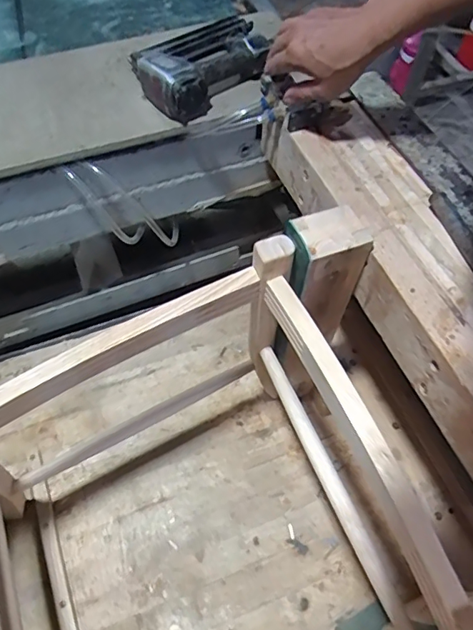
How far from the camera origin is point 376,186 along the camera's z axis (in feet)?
2.091

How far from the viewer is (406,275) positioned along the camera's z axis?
1.829 ft

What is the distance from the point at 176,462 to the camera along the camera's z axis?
0.881m

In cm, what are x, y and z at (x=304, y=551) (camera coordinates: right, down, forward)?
(11.1, 38.8, 81.5)

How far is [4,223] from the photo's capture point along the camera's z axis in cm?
74.1

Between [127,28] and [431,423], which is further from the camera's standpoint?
[127,28]

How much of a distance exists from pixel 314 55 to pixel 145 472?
27.38 inches

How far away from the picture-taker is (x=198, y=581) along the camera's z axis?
0.785 meters

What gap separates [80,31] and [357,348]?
86.7 cm

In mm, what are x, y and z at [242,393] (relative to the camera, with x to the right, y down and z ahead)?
(12, 151, 951)

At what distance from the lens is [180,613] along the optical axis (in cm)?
76.1

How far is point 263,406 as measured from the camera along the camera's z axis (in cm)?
94.2

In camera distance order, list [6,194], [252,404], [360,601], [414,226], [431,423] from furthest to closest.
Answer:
[252,404] → [431,423] → [360,601] → [6,194] → [414,226]

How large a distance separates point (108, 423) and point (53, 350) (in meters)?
0.198

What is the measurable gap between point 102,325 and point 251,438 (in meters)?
0.388

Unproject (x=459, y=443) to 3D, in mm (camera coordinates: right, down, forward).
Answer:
(238, 138, 529)

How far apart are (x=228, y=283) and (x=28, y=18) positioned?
0.855 metres

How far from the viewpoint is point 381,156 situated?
665 millimetres

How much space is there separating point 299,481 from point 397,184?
52.3cm

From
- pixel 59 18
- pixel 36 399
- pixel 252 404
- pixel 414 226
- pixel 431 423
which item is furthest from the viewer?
pixel 59 18

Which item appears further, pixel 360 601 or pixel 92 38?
pixel 92 38

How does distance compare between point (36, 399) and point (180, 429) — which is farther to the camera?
point (180, 429)

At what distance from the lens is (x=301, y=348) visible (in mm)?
550
